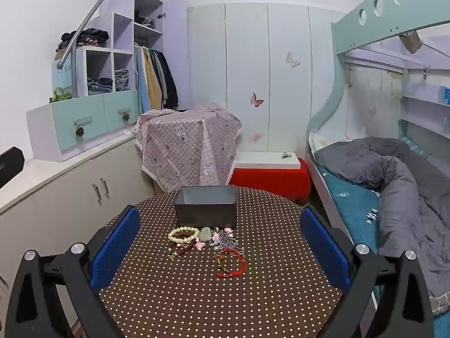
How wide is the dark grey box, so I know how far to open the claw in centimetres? roughly 13.9 cm
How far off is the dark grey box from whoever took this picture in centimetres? roughly 42.9 cm
